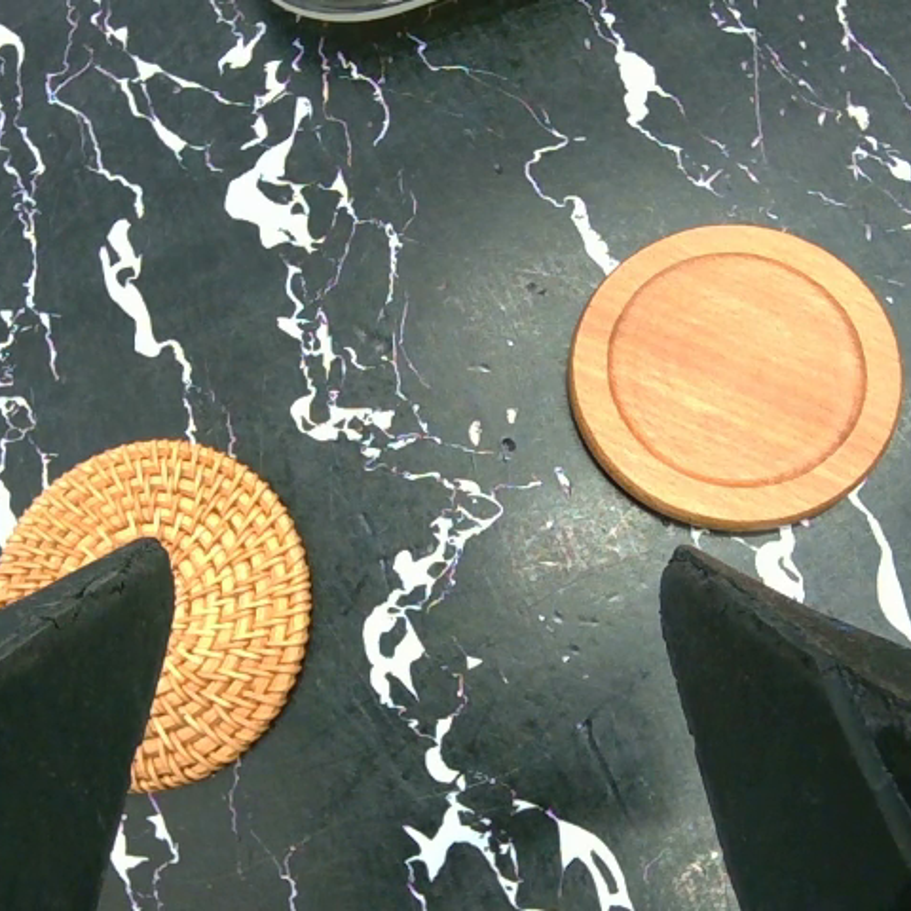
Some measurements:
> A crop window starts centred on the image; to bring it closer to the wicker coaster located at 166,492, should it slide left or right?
left
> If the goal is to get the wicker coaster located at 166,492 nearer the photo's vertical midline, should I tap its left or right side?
left
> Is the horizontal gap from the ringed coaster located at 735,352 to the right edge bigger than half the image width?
no
